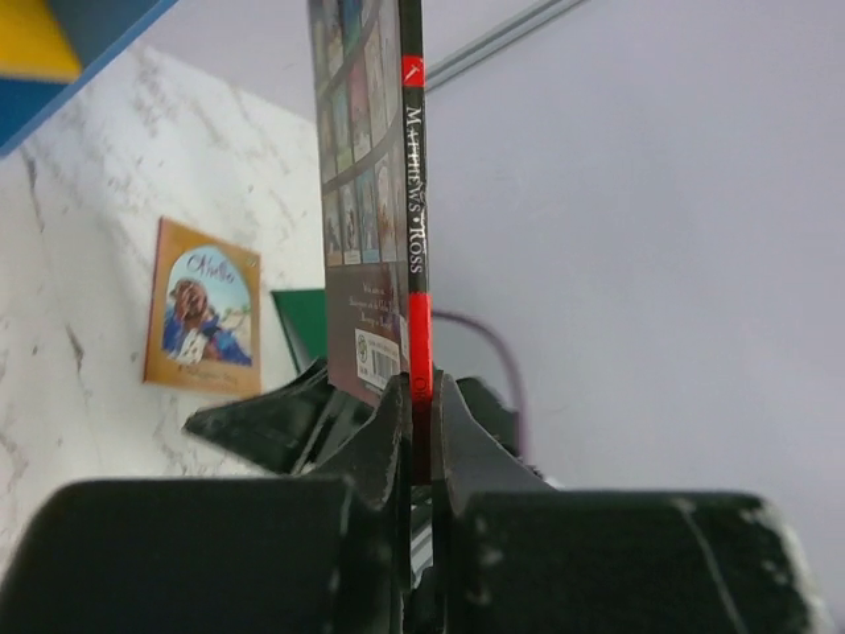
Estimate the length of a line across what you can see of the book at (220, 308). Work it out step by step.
Actual size ≈ 12.7 cm
Opposite edges: (152, 302), (258, 312)
Apparent size = √((258 - 152)² + (312 - 302)²) = 106 px
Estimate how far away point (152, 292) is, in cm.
53.7
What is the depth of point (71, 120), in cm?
52.0
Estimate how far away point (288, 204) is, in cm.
79.8
